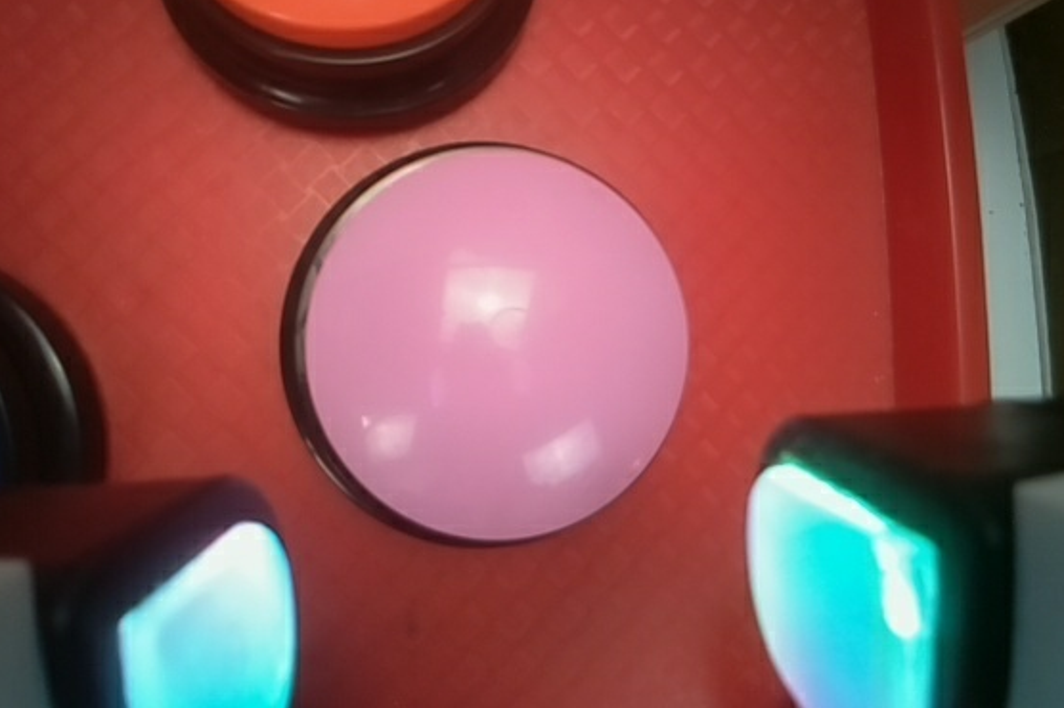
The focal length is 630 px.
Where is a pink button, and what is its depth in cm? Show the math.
Position in the image: (490, 326)
Endpoints: (483, 146), (493, 540)
Apparent span = √((493 − 483)² + (540 − 146)²) = 394 px
Real span ≈ 6.8 cm
Distance from the camera = focal length × real span ÷ apparent span = 630 × 6.8 ÷ 394 = 10.9 cm
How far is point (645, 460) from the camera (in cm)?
11.0
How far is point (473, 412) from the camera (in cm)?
10.5
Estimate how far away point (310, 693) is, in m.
0.122
